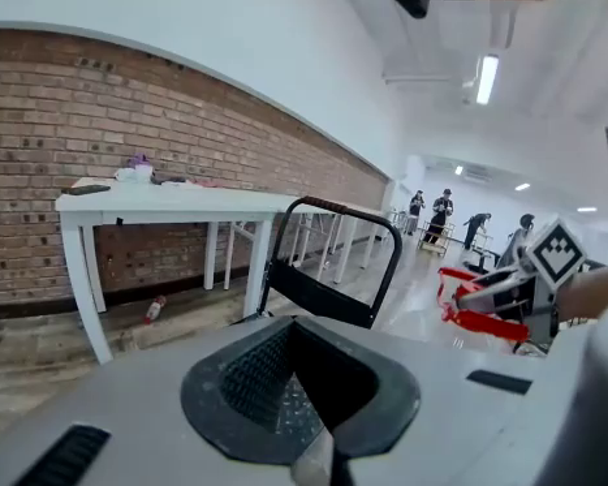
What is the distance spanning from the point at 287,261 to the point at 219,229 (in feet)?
2.782

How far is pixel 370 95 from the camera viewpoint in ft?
6.793

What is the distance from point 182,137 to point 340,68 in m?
1.631

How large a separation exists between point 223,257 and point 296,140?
3.834 feet

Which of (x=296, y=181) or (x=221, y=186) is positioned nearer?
(x=221, y=186)

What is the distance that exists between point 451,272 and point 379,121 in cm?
292.5

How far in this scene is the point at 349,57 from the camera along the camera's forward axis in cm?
152.8

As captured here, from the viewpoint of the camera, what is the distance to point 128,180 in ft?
2.166

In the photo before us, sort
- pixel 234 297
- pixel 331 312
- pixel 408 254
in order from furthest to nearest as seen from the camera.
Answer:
pixel 408 254 → pixel 234 297 → pixel 331 312

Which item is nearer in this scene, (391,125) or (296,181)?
(296,181)

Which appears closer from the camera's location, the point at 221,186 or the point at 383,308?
the point at 221,186

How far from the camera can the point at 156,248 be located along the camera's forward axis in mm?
1006

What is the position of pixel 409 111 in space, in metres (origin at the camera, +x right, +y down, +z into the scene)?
(2.288, -2.722, 3.386)

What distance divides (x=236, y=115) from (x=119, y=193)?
93.4 cm

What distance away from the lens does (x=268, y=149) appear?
140.1cm

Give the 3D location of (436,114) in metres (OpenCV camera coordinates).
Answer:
(2.722, -2.506, 3.069)

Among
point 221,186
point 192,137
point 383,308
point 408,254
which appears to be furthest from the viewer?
point 408,254

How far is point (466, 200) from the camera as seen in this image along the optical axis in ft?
16.294

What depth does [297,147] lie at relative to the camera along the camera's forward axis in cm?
162.9

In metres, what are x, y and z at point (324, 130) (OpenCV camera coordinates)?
(0.205, -1.030, 1.643)

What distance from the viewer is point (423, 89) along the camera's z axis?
270.5 cm

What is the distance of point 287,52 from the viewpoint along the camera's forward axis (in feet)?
3.332

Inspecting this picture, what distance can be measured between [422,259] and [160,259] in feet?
13.028
